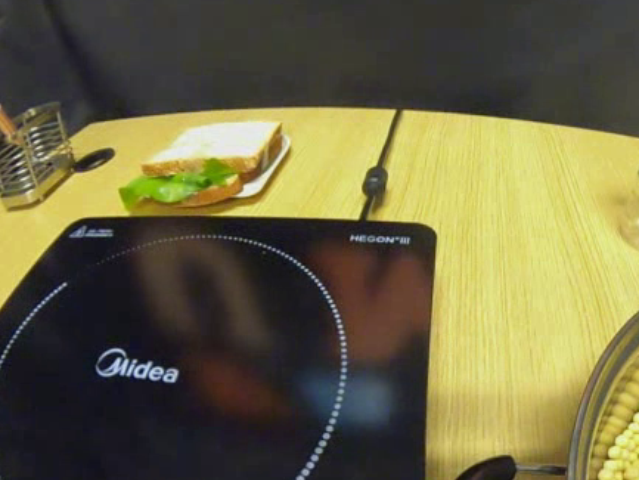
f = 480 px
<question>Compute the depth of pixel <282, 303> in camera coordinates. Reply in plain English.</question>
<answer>The scene depth at pixel <282, 303> is 23.4 centimetres.</answer>
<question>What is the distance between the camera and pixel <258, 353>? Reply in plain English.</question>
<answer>The distance from the camera to pixel <258, 353> is 20.7 centimetres.</answer>
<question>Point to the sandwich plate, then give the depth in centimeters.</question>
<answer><213, 160>, 39.8 centimetres</answer>
